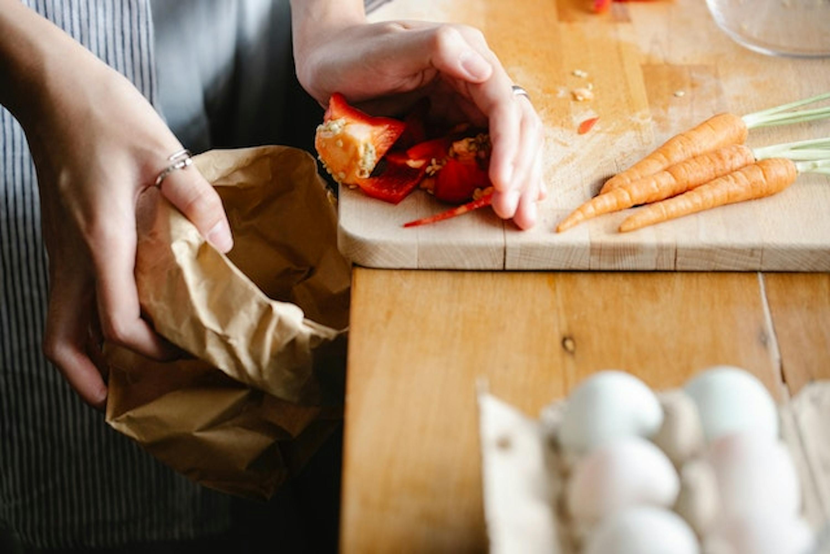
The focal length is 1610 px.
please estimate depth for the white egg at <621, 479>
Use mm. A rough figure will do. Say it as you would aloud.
Six hundred fifty millimetres.
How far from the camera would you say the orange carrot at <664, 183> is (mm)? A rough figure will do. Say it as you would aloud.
Eight hundred ninety millimetres.
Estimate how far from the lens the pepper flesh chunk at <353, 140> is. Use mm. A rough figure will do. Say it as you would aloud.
Eight hundred seventy-six millimetres.
